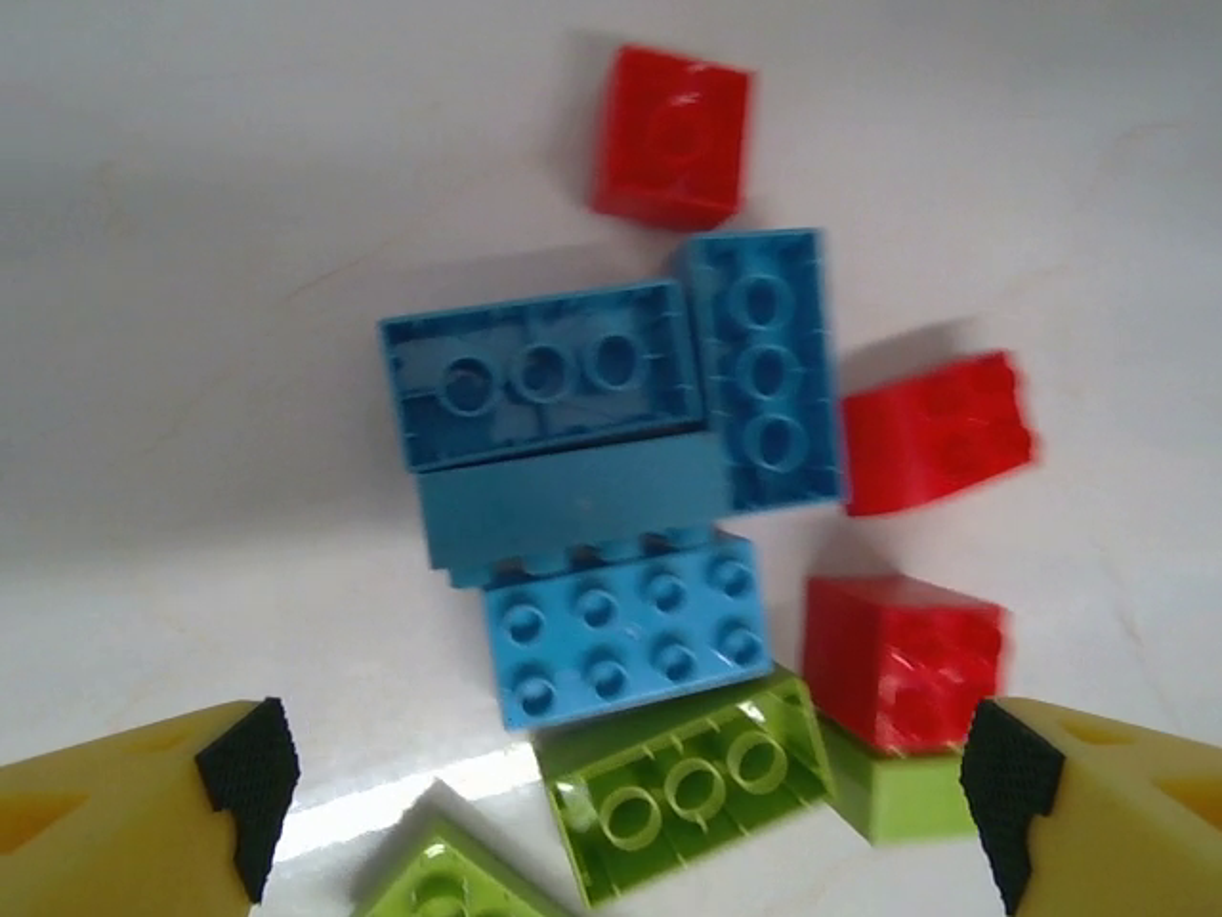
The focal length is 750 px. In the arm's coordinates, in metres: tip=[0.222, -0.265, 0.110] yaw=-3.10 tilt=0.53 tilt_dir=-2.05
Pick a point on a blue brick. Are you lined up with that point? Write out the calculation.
Blue brick: at (545, 373)
Spot straight below the gripper: (533, 623)
Error right in the image ≈ 0.003 m
Error up in the image ≈ 0.053 m
Image right, in the arm's axes = (cos(yaw), sin(yaw)) = (cos(-3.10), sin(-3.10)) = (-0.999, -0.042)
Image up, in the arm's axes = (-sin(yaw), cos(yaw)) = (0.042, -0.999)
Move = error right · image right + error up · image up = 0.003 · (-0.999, -0.042) + 0.053 · (0.042, -0.999) = (-0.001, -0.053) m
New position = tip + move = (0.222, -0.265) + (-0.001, -0.053) = (0.221, -0.318) m
Length of the move = √((-0.001)² + (-0.053)²) = 0.053 m
Lined up (within 0.02 m)? 0.053 ≥ 0.02, so no
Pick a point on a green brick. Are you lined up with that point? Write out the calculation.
Green brick: at (659, 784)
Spot straight below the gripper: (533, 623)
Error right in the image ≈ 0.029 m
Error up in the image ≈ -0.040 m
Image right, in the arm's axes = (cos(yaw), sin(yaw)) = (cos(-3.10), sin(-3.10)) = (-0.999, -0.042)
Image up, in the arm's axes = (-sin(yaw), cos(yaw)) = (0.042, -0.999)
Move = error right · image right + error up · image up = 0.029 · (-0.999, -0.042) + (-0.040) · (0.042, -0.999) = (-0.031, 0.039) m
New position = tip + move = (0.222, -0.265) + (-0.031, 0.039) = (0.191, -0.226) m
Length of the move = √((-0.031)² + 0.039²) = 0.050 m
Lined up (within 0.02 m)? 0.050 ≥ 0.02, so no
